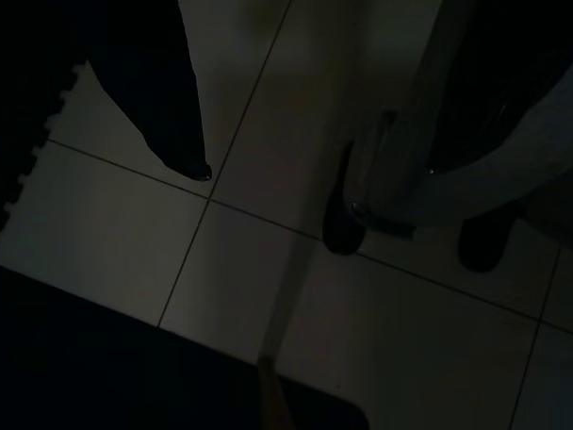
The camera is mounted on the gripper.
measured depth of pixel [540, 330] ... 599 millimeters
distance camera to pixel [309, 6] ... 684 millimeters
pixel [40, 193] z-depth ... 688 millimeters
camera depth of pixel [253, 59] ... 681 millimeters
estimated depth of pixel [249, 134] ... 668 millimeters
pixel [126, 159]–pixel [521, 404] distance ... 786 millimeters
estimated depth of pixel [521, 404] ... 593 millimeters
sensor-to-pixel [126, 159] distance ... 683 millimeters
